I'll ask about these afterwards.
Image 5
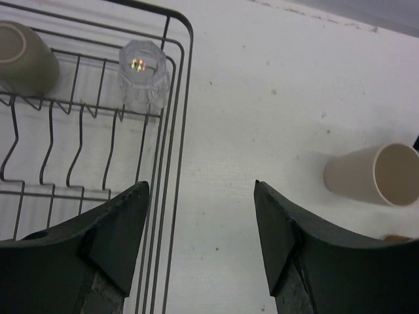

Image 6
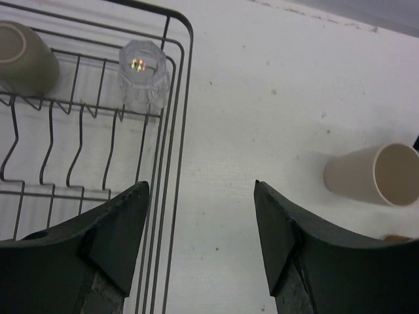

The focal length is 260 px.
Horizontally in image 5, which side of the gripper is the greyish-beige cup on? left
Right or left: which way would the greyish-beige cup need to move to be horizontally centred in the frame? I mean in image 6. right
